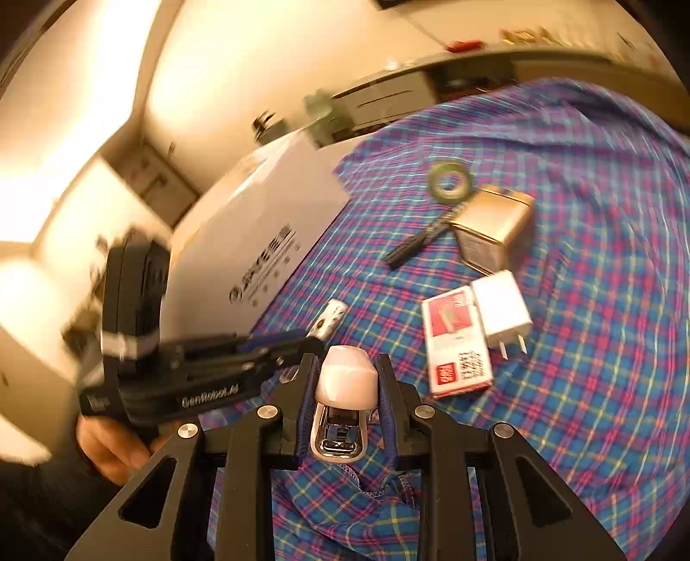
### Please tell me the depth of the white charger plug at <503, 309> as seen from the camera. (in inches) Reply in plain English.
Its depth is about 6 inches.

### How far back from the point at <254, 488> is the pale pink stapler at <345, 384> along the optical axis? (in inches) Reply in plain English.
2 inches, approximately.

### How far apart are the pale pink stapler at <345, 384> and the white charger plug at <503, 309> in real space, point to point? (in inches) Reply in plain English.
It comes to 4 inches.

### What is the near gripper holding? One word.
Stapler

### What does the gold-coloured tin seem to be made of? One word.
Metal

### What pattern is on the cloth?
The cloth has a plaid pattern of blue, pink and yellow lines.

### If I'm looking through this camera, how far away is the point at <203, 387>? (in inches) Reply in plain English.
5 inches.

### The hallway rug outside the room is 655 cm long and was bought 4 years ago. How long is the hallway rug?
655 cm

